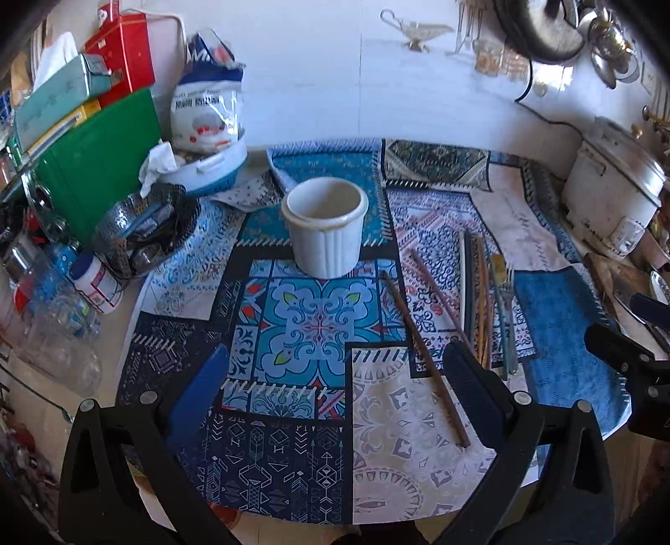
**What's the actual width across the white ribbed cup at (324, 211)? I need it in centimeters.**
It measures about 8.3 cm.

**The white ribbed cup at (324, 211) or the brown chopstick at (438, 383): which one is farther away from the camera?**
Looks like the white ribbed cup.

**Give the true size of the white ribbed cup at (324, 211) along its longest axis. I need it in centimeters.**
Probably 12.5 cm.

